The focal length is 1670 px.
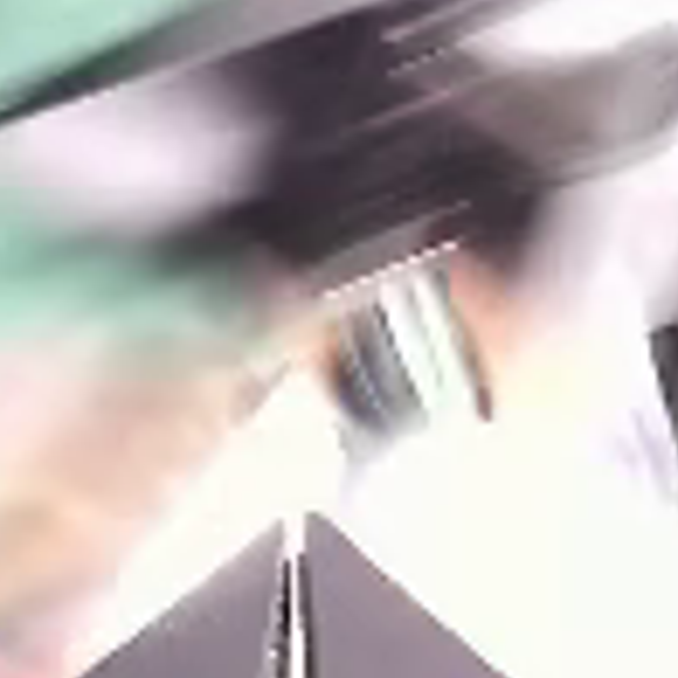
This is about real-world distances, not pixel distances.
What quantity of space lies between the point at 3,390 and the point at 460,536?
360 millimetres

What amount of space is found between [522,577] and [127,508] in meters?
0.367

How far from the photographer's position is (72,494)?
0.656m

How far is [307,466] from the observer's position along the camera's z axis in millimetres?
807

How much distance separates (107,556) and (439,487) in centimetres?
27.4

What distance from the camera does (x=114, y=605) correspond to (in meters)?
0.678

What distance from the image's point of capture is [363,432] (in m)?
0.856

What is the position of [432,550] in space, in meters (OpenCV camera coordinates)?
(0.050, 0.112, 0.888)

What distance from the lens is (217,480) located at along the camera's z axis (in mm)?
744

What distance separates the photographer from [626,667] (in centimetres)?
112.7

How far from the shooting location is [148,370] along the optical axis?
28.08 inches

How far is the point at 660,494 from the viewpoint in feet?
4.035

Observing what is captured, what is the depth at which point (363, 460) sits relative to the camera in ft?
2.798

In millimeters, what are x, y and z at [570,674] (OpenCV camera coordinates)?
(143, 208, 1035)

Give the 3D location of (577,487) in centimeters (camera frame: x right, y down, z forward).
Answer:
(15.5, 9.7, 108.5)

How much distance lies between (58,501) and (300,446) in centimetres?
17.8
